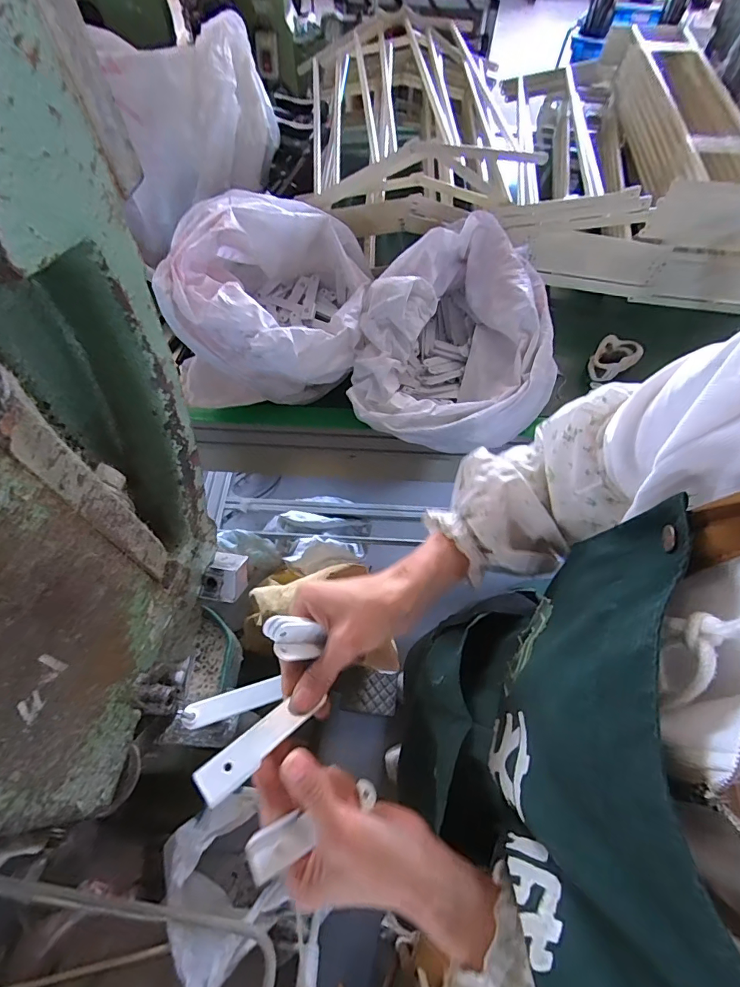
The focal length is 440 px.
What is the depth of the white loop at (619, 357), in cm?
78.8
